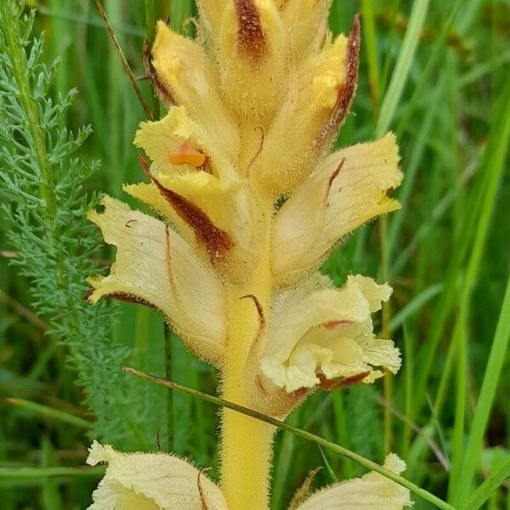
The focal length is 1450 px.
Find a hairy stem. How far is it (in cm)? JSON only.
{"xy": [235, 425], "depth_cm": 16.6}
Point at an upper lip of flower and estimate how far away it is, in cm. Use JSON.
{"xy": [326, 335], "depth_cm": 16.5}
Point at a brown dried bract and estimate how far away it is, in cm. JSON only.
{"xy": [347, 87], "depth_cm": 16.2}
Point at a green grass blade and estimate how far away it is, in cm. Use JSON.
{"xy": [458, 407], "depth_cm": 18.3}
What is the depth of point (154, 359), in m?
0.22
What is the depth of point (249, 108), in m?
0.16
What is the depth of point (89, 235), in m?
0.19
